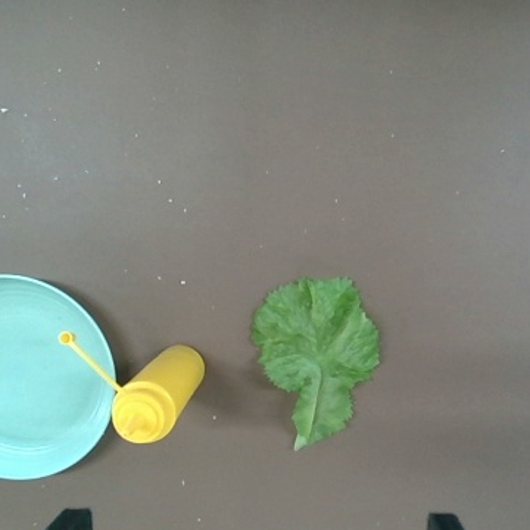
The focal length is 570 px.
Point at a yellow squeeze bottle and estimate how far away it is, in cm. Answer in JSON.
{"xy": [149, 404], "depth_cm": 40.6}
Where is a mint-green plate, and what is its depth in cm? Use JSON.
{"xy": [2, 396], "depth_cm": 55.4}
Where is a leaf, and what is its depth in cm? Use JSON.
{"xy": [317, 339], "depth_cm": 54.0}
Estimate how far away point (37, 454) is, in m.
0.556
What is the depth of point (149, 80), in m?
0.518
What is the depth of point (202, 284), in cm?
54.6
